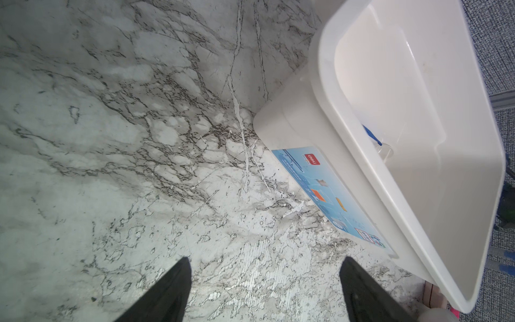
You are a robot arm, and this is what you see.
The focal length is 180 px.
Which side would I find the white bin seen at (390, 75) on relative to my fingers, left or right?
right
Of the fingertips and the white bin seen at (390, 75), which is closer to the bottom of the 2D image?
the fingertips
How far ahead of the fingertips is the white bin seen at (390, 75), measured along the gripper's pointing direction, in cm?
24.6 centimeters
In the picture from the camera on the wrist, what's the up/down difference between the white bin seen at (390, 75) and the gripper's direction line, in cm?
up by 7.9 centimeters
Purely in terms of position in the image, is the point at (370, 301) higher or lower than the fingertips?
lower
